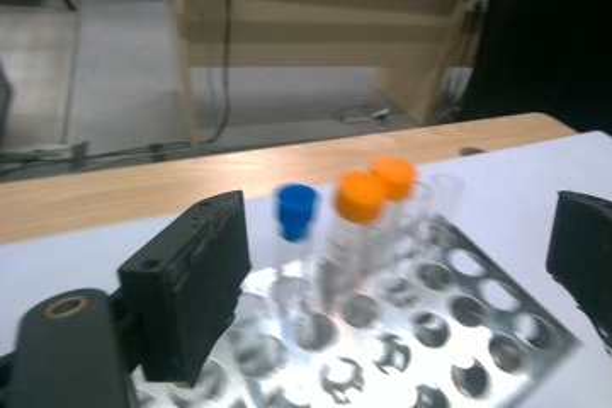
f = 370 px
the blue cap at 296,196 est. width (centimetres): 1.3
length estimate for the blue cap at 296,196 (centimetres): 2.2
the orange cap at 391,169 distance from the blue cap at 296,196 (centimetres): 4.3
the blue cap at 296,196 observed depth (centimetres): 14.1
